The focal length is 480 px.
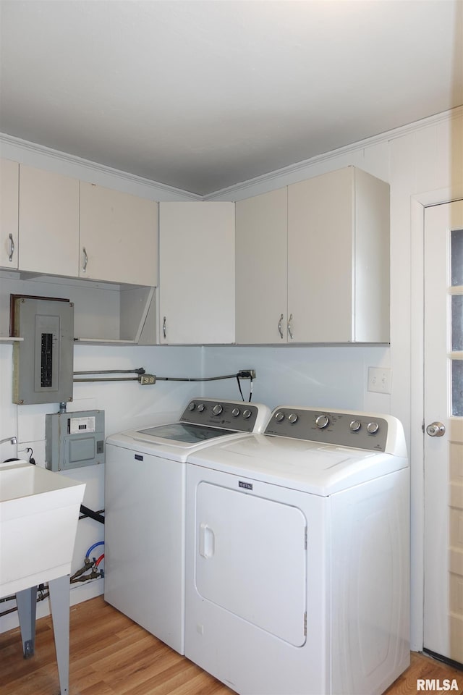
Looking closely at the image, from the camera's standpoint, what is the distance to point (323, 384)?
2605 millimetres

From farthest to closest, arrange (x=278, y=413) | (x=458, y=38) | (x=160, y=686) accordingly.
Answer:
1. (x=278, y=413)
2. (x=160, y=686)
3. (x=458, y=38)

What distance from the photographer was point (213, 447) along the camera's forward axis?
2.24 m

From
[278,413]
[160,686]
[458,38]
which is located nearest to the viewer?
[458,38]

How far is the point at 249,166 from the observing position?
2.78 meters

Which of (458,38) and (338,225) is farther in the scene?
(338,225)

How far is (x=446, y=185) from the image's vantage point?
216 cm

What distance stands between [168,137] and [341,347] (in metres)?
1.39

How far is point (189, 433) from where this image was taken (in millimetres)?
2600

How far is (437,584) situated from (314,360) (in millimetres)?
1205

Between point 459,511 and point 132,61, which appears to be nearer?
point 132,61

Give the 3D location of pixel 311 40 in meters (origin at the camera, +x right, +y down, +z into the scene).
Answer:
(0.27, -1.05, 1.65)

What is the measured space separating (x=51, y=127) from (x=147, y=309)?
1.00 m

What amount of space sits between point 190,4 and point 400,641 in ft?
8.27

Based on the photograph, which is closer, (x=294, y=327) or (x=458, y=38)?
(x=458, y=38)

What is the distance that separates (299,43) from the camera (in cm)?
167

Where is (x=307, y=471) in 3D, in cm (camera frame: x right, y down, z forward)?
(29, 47, 180)

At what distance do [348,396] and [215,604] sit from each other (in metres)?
1.17

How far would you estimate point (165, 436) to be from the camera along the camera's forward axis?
2527mm

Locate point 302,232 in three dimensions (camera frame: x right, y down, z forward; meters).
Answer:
(0.34, -0.54, 2.28)

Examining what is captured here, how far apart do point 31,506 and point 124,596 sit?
3.43ft

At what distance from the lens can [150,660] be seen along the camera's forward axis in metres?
2.18

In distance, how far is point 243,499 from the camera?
1.90 metres
